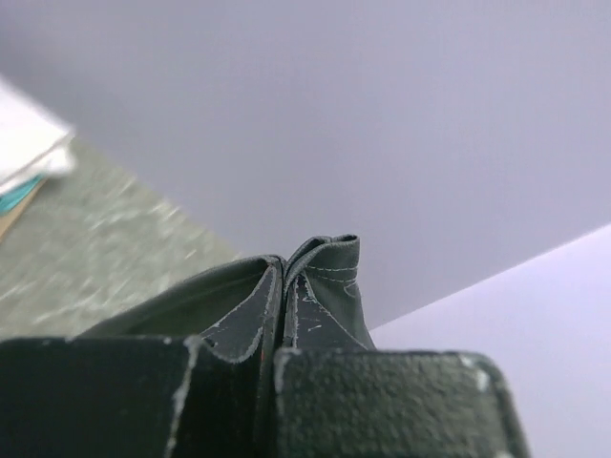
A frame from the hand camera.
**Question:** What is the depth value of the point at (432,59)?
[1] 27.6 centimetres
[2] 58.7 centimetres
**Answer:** 2

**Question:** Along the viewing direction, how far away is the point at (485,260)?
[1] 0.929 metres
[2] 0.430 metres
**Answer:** 1

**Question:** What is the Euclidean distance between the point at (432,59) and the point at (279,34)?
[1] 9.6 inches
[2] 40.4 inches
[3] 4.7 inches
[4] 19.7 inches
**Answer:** 1

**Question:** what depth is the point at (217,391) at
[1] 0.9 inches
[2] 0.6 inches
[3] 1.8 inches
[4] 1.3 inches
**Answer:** 3

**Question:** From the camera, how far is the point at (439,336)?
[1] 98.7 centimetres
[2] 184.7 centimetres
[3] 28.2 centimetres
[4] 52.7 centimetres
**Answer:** 1

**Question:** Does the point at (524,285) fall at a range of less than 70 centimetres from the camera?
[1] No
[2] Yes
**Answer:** 1

